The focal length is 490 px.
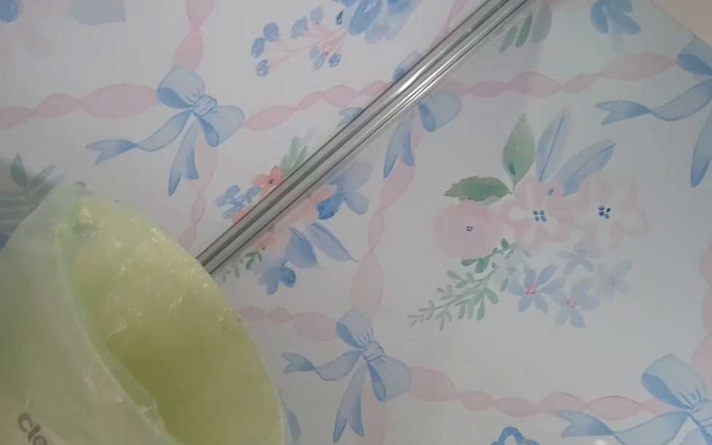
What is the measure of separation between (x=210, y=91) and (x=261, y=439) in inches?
15.65

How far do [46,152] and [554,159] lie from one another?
65.6 centimetres

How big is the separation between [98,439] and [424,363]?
0.52 metres

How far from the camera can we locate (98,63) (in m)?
0.49

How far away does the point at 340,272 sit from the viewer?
78.6 centimetres

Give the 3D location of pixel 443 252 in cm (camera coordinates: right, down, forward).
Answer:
(12.3, 4.7, 74.9)

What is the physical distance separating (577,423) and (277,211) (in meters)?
0.52

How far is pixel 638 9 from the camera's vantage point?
30.77 inches

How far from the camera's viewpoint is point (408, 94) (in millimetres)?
821

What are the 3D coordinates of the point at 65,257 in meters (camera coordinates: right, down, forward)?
(-0.191, 0.021, 0.295)

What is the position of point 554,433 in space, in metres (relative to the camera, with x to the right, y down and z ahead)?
(0.248, 0.255, 0.636)

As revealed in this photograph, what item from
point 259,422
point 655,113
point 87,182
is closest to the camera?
point 259,422

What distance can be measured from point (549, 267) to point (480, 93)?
0.887 feet

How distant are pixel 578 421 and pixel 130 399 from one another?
0.57 metres

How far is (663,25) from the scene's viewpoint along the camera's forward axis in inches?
30.13

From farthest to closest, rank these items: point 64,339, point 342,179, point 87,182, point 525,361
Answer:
point 342,179 > point 525,361 > point 87,182 > point 64,339

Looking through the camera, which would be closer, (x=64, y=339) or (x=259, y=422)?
(x=64, y=339)

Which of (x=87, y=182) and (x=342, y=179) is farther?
(x=342, y=179)

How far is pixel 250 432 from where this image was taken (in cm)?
43.8

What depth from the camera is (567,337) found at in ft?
2.19

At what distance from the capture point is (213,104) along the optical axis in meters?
0.63

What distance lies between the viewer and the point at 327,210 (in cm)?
82.4

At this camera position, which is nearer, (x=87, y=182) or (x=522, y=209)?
(x=87, y=182)
